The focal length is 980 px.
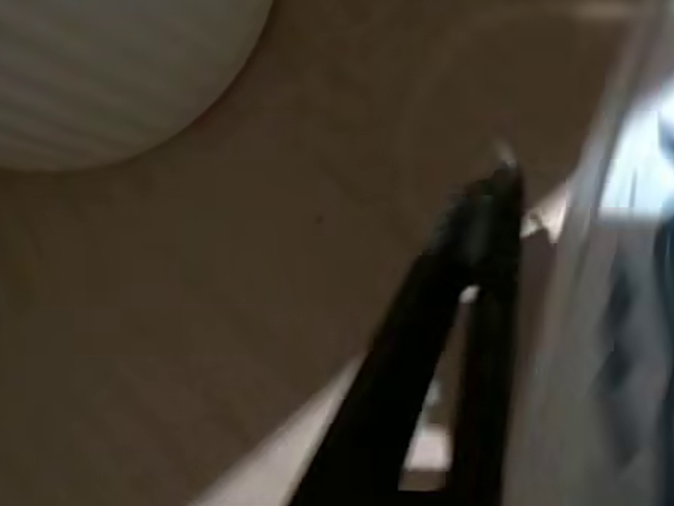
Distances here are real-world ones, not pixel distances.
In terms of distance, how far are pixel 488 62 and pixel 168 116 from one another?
6.3 cm

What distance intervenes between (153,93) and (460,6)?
2.38 inches

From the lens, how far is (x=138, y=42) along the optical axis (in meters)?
0.18

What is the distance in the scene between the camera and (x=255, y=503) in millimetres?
202

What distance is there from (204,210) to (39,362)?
0.05m

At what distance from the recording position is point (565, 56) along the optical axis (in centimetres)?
18.5

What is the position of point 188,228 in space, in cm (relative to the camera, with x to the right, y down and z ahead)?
(-2.8, -0.5, 21.0)

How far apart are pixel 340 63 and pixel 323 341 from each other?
5.6cm

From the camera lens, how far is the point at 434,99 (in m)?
0.19

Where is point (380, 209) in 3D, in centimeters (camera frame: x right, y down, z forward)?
(1.0, -0.9, 19.6)

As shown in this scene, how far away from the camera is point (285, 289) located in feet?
0.66

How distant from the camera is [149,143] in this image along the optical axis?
8.17 inches

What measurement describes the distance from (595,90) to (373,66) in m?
0.05

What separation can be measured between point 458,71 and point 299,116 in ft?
0.11

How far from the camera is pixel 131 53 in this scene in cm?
18.1

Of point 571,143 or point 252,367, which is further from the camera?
point 252,367

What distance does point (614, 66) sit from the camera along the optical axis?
178 millimetres

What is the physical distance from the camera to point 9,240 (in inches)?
8.79

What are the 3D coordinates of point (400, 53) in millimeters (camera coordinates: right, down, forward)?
(13, -40, 197)
